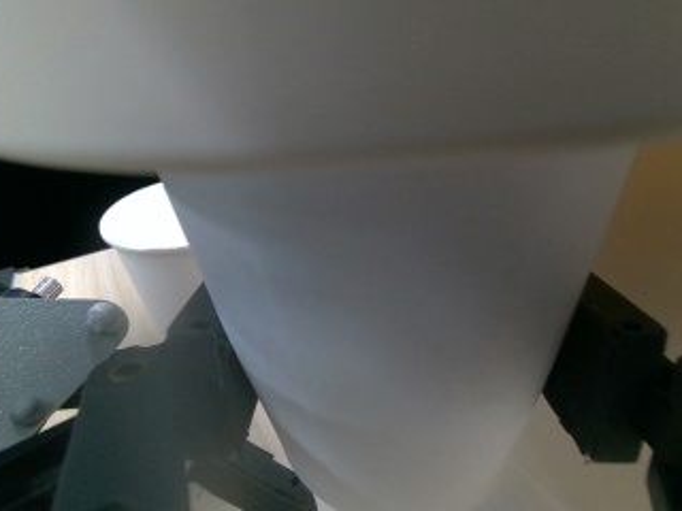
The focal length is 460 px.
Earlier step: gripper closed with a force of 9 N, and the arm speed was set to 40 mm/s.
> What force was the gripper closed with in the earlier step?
The gripper was closed with a force of 9 N.
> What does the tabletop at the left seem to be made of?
It seems to be made of light-coloured wood.
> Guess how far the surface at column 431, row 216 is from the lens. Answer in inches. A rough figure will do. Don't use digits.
two inches
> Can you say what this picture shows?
A close-up view shows a white tapered cup-like object with a wide rim between the dark jaws of a gripper, with another white cup behind it on the left.
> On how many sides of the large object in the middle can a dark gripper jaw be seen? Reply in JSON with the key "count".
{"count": 2}
